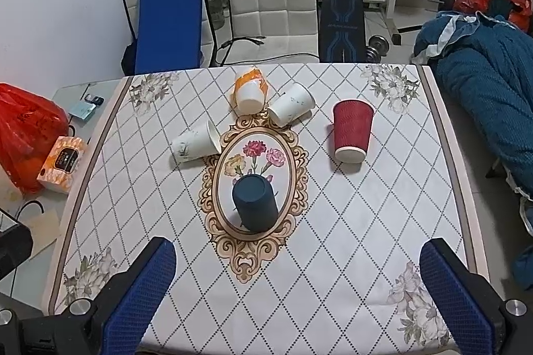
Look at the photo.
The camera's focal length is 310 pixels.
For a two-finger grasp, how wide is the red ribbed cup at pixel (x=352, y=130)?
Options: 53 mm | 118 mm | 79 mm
79 mm
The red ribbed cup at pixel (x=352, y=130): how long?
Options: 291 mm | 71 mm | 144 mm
144 mm
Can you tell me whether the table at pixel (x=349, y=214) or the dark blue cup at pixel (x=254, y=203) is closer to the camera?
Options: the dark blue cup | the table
the dark blue cup
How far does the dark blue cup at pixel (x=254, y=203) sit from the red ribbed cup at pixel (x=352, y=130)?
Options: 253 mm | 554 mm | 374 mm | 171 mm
253 mm
